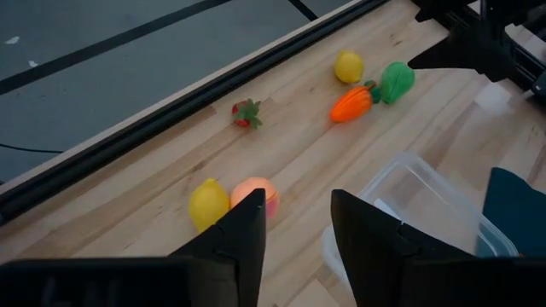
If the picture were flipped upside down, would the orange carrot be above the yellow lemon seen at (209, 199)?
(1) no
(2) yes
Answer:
(1) no
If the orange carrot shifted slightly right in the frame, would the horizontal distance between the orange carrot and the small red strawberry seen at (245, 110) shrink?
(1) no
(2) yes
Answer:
(1) no
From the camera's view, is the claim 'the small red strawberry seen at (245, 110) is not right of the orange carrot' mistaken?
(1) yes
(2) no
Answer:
(2) no
